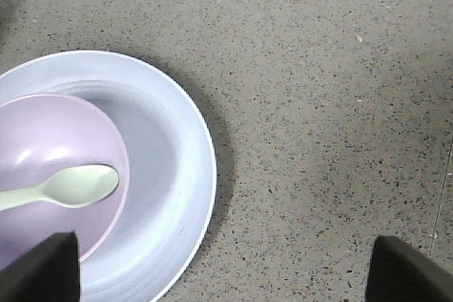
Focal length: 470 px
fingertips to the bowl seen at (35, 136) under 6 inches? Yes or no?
No
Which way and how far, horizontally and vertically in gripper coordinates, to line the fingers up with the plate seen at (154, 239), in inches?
2.1 inches left, then 4.6 inches down
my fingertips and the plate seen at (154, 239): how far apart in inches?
9.5 inches
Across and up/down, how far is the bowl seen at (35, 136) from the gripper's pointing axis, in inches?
6.0 inches left, then 2.2 inches down
